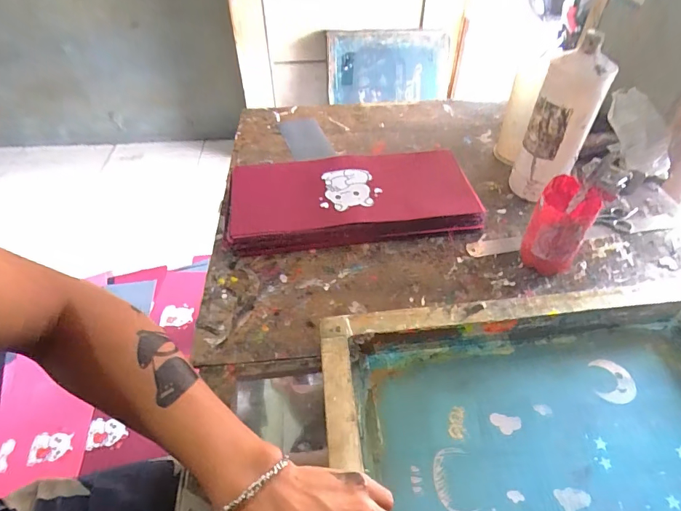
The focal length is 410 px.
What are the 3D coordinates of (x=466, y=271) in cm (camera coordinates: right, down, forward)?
(16.9, 2.1, 54.6)

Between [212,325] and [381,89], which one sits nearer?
[212,325]

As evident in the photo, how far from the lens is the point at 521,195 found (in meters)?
0.619

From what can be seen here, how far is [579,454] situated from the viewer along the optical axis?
15.11 inches

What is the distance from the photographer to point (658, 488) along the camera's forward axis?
36.1 cm

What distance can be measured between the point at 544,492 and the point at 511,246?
31.4 centimetres

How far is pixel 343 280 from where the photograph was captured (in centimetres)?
54.2

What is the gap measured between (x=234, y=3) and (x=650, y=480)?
5.229 ft

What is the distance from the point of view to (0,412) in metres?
1.059

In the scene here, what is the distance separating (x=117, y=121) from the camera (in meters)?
1.765

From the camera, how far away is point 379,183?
62.3 cm

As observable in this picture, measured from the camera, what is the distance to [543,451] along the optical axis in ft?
1.271

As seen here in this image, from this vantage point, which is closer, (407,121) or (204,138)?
(407,121)

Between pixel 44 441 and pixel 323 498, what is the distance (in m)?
1.041

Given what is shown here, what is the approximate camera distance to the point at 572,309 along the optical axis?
451mm

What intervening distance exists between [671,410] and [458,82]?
1427mm

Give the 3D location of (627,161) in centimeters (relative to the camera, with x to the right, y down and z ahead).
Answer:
(48.1, -15.7, 67.1)

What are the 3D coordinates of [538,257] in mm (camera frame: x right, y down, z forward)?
(250, 2, 508)

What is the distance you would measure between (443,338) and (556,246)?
0.591 feet

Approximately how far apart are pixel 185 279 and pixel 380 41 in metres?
0.955

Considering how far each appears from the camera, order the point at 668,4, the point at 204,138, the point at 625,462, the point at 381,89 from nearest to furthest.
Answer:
the point at 625,462 → the point at 668,4 → the point at 381,89 → the point at 204,138

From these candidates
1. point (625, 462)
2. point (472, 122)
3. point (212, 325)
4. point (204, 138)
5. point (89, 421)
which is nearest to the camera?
point (625, 462)
